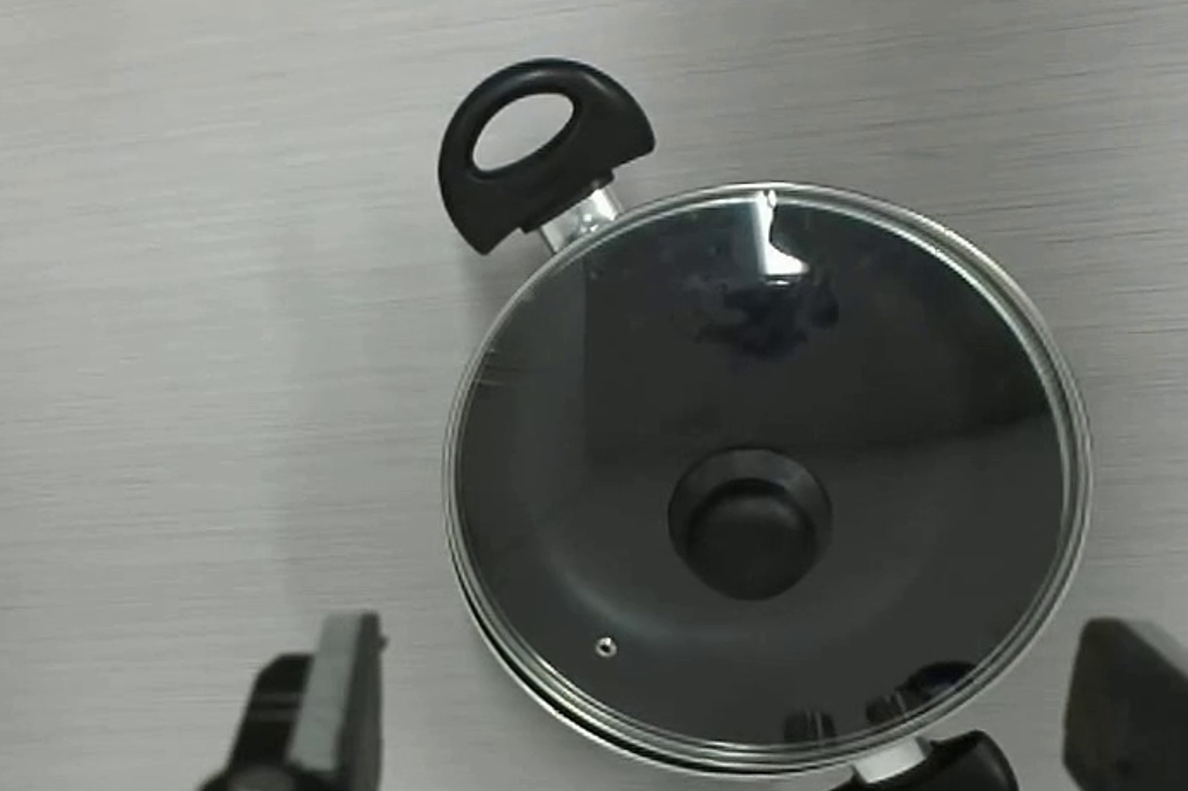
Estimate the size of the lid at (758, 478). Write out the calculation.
Physical size ≈ 24.8 cm
Opposite edges: (447, 478), (1083, 478)
Size in the image = 1083 - 447 = 636 px
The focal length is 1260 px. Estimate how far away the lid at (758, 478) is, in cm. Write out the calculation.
Distance from the camera = focal length × physical size / size in the image = 1260 × 24.8 / 636 = 49.1 cm
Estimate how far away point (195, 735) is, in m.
0.722
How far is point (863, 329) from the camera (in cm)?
48.9
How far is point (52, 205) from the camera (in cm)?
63.3
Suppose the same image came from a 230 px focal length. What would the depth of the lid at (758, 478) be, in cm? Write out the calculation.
Distance from the camera = focal length × physical size / size in the image = 230 × 24.8 / 636 = 9.0 cm
